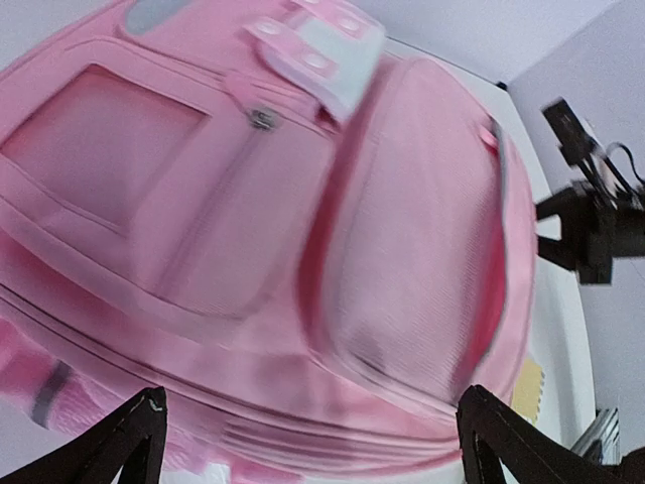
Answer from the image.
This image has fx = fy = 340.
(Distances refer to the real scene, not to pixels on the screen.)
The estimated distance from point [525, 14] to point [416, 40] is 220 millimeters.
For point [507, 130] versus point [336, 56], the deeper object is point [507, 130].
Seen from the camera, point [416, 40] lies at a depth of 516 millimeters.
